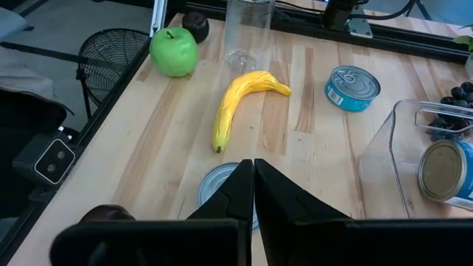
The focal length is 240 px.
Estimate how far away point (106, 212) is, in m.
0.234
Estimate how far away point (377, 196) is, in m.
0.320
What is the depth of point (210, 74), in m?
0.436
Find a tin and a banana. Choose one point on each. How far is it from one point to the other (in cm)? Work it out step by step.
Tin: pixel (352, 88), depth ≈ 40.2 cm
Banana: pixel (255, 81), depth ≈ 39.5 cm
Offset in the image plane ≈ 16.4 cm
Depth offset = 40.2 - 39.5 = 0.7 cm
Total distance = sqrt(offset in the image plane^2 + depth offset^2) = sqrt(16.4^2 + 0.7^2) = 16.4 cm
